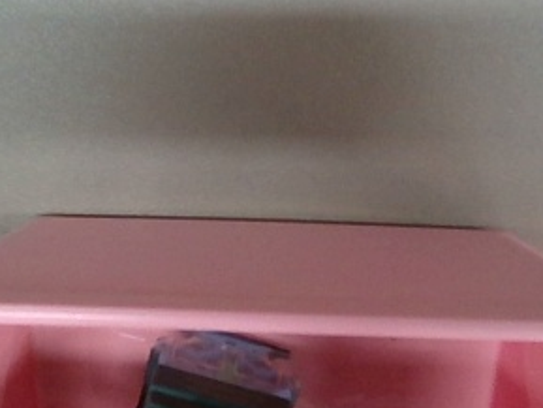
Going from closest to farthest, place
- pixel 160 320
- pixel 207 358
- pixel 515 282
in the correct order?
1. pixel 160 320
2. pixel 515 282
3. pixel 207 358

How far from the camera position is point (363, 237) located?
0.581 feet

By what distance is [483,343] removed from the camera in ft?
0.649

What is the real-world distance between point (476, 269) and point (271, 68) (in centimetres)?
6.7

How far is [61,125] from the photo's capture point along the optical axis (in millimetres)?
180

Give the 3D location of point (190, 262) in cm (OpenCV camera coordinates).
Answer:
(-1.7, 1.2, 15.0)

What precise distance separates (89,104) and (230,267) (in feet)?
0.200

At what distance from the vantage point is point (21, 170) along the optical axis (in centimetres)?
18.3

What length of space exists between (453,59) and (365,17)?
2.4 cm

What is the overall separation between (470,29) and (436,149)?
3.0cm

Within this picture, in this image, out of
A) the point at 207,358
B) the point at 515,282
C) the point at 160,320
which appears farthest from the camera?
the point at 207,358

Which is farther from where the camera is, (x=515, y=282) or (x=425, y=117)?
(x=425, y=117)

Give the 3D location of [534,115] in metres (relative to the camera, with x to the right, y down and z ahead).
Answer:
(0.065, -0.022, 0.181)

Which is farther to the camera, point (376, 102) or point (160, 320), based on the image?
point (376, 102)

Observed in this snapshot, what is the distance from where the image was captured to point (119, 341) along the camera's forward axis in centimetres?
19.5

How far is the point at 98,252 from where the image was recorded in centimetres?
15.5

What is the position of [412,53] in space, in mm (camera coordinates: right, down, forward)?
(34, -36, 176)

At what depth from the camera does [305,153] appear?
7.21 inches

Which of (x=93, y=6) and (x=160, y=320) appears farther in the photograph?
(x=93, y=6)

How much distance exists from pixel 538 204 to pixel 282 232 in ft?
0.219

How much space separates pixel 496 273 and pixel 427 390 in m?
0.062

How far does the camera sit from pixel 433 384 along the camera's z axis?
20.1 centimetres

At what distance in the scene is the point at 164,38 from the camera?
0.174m
